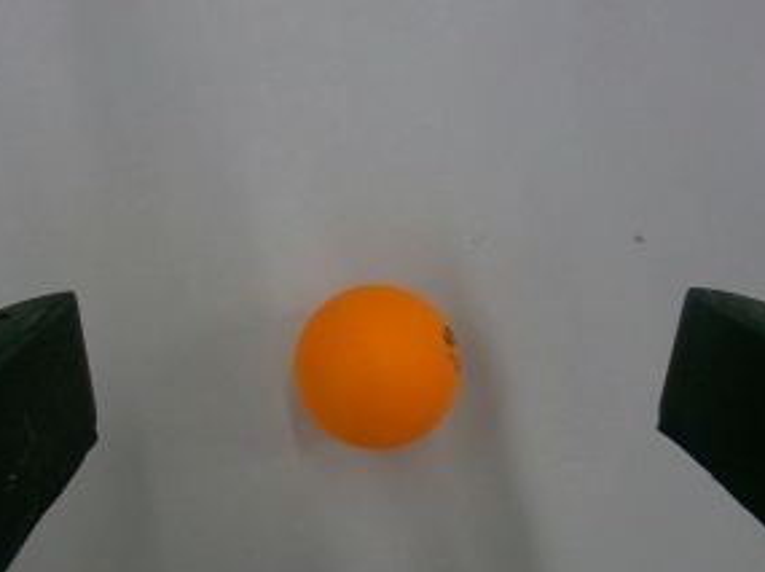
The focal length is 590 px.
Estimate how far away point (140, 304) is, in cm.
17.0
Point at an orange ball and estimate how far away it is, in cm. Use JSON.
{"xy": [377, 355], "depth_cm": 13.0}
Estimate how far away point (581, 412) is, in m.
0.161
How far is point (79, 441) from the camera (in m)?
0.084
